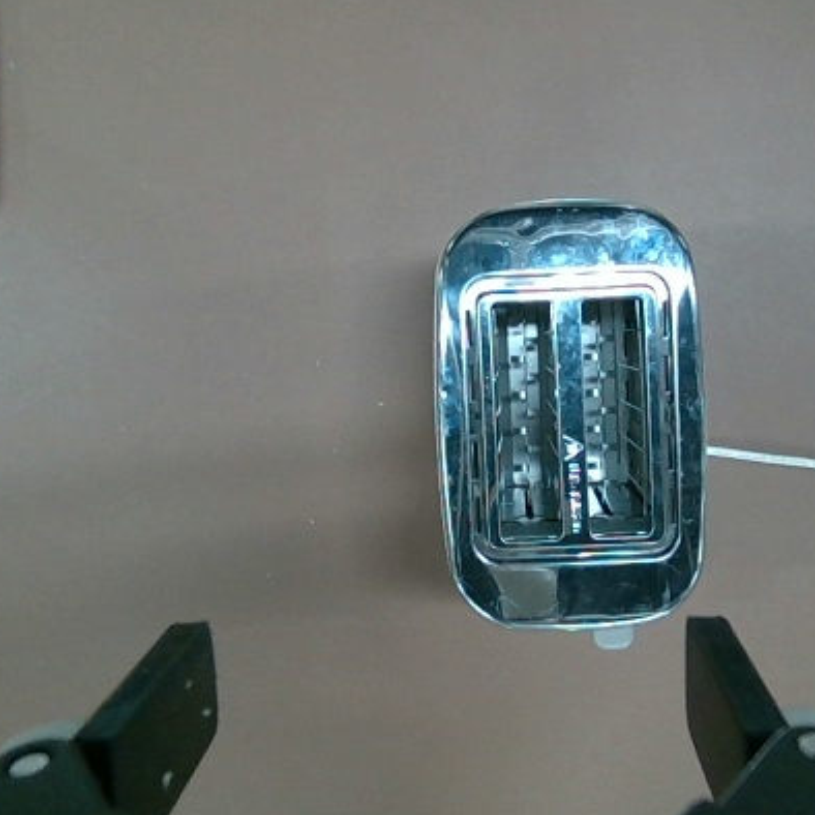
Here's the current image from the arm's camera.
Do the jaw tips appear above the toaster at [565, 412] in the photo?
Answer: No.
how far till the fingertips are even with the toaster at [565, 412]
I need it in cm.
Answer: 29.7 cm.
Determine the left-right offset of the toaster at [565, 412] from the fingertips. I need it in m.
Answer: Right: 0.049 m.
